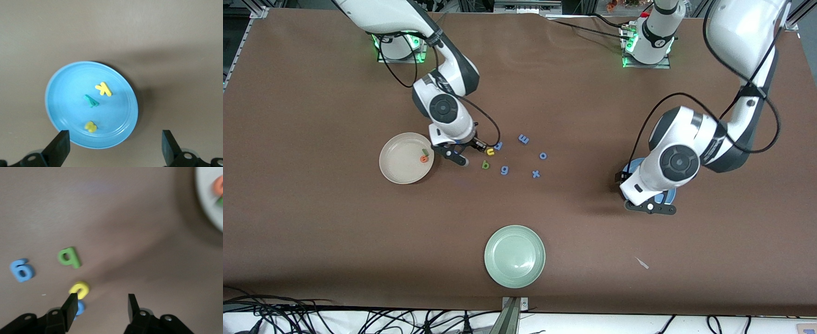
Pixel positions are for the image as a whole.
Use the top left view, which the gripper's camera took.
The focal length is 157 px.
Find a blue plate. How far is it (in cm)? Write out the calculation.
Location: (64, 101)
Endpoints: (54, 74), (129, 134)
Size in the image = sqrt((129 - 54)**2 + (134 - 74)**2) = 96 px
Real size ~ 19.9 cm
Depth = focal length * real size / size in the image = 157 * 19.9 / 96 = 32.5 cm
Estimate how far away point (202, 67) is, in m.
0.298
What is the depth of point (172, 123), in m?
0.334
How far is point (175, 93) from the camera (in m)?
0.317
